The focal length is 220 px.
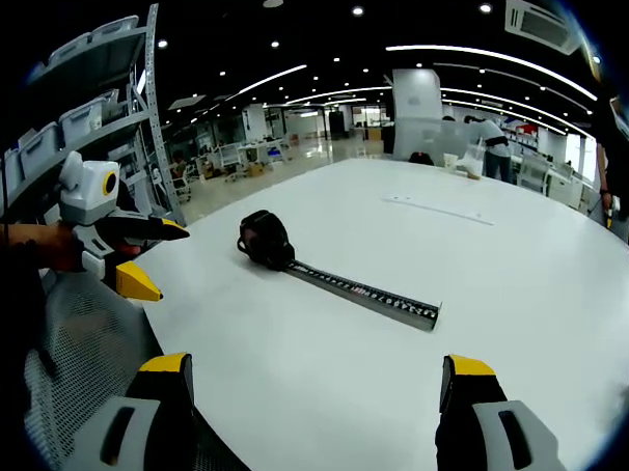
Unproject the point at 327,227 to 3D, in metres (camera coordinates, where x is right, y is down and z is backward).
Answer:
(0.026, -0.016, -0.445)

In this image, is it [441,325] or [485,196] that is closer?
[441,325]

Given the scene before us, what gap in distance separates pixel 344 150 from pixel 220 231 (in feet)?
15.795

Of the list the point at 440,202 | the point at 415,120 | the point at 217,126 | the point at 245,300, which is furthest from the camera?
the point at 217,126

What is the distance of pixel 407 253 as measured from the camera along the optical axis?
1.100ft

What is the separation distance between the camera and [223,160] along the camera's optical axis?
4.680m

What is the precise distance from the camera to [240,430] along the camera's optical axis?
0.421 ft

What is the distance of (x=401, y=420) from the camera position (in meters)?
0.124

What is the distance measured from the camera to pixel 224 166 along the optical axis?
4.724 m

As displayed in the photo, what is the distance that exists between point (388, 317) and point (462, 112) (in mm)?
6975

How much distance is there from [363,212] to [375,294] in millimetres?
272

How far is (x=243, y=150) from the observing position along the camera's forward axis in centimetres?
473.8

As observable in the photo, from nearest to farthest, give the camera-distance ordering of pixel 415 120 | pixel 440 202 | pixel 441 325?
pixel 441 325 < pixel 440 202 < pixel 415 120

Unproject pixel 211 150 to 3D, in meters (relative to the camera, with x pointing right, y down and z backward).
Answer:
(-2.601, -2.172, -4.841)

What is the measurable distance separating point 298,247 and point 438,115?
5463 millimetres

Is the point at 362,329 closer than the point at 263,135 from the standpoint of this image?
Yes

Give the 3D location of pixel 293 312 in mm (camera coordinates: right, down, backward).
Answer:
(-26, 95, -257)

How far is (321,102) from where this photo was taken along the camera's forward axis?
15.941 feet

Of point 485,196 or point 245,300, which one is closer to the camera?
point 245,300

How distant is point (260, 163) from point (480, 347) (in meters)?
4.900

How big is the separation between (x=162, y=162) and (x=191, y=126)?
519.2cm

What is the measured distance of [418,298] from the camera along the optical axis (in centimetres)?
24.7

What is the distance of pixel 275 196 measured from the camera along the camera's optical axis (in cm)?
67.8
